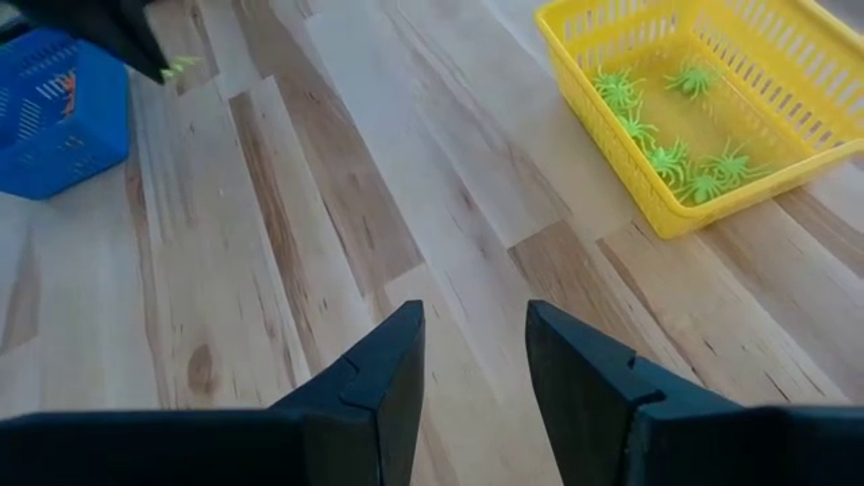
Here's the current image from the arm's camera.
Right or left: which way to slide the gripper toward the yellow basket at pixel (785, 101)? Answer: Right
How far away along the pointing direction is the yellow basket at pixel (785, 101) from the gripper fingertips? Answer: 15.0 cm
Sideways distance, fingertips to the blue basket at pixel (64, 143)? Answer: Left: 29.8 cm
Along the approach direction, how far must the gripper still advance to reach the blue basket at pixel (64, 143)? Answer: 23.9 cm
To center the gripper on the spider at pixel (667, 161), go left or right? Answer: Right
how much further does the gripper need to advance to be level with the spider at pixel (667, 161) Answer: 14.9 cm
